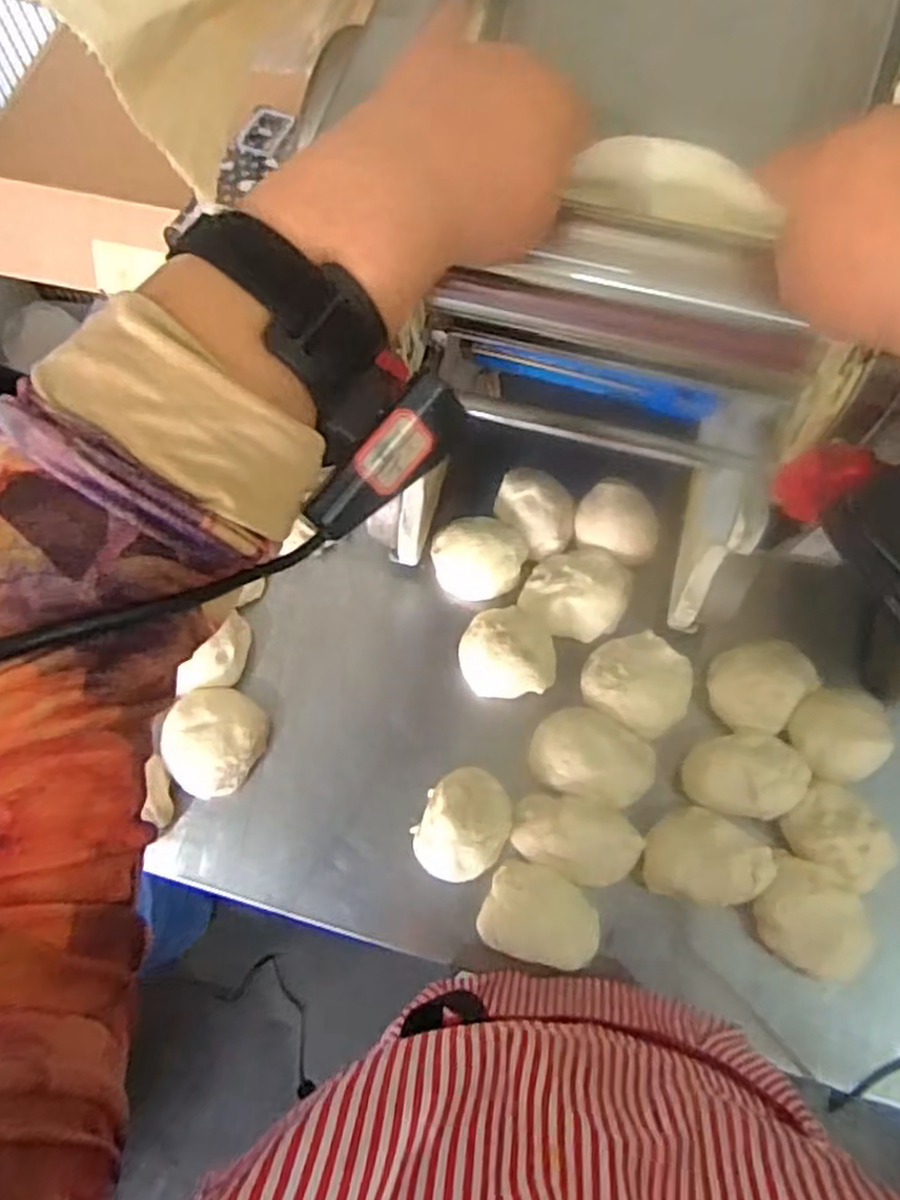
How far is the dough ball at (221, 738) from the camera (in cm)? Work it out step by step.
Edge pixels: (214, 688), (214, 799)
Actual span: about 8.2 cm
Apparent span = 799 - 688 = 111 px
Focal length: about 790 px
Depth = focal length * actual span / apparent span = 790 * 8.2 / 111 = 58.4 cm
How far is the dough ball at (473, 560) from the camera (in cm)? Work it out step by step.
Edge pixels: (429, 556), (528, 556)
Actual span: about 7.8 cm
Apparent span = 528 - 429 = 99 px
Depth = focal length * actual span / apparent span = 790 * 7.8 / 99 = 62.2 cm
